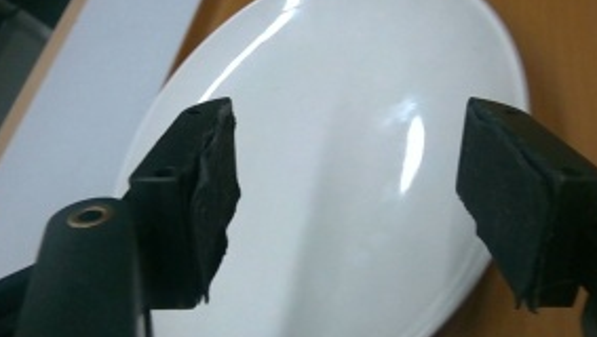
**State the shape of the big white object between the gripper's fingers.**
Oval or rounded

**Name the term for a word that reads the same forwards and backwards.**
A palindrome

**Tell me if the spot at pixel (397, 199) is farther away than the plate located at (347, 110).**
No.

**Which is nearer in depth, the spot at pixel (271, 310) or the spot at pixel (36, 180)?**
spot at pixel (271, 310)

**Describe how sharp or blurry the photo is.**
The photo is somewhat blurry and soft, with little fine detail.

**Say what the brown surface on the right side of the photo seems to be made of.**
It seems to be made of wood or a wood-look material.

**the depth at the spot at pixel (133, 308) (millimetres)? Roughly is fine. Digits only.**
59

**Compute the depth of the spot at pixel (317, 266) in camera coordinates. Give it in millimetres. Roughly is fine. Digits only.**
182

